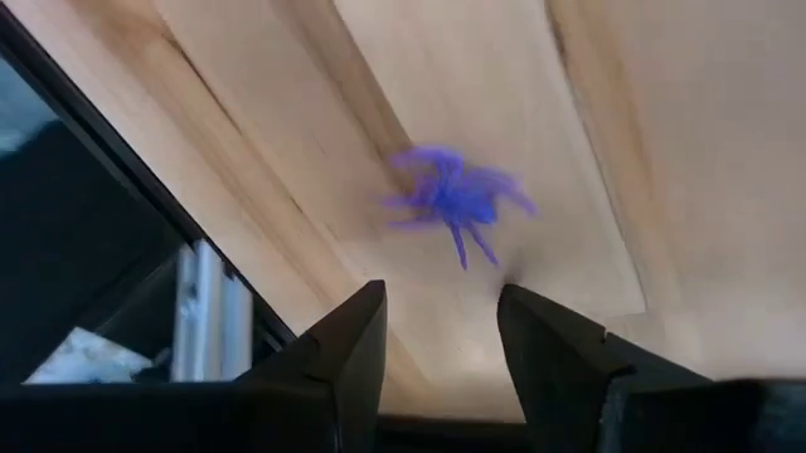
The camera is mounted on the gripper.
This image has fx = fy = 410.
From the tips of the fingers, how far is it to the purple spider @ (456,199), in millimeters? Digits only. 30
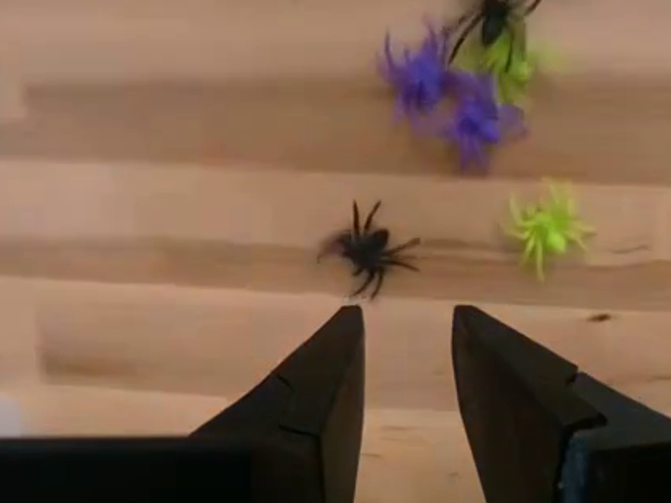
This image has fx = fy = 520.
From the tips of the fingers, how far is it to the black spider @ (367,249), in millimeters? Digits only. 74
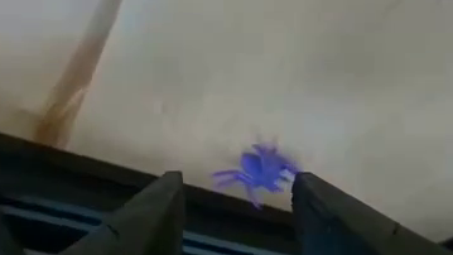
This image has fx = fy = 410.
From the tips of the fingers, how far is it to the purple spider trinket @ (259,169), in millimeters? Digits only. 45
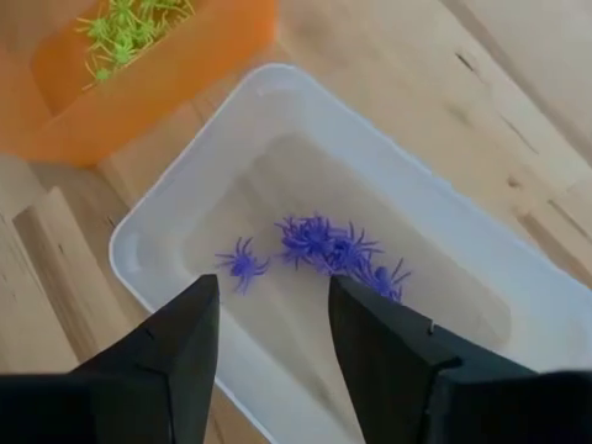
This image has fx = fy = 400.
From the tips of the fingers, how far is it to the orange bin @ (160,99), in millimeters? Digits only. 174
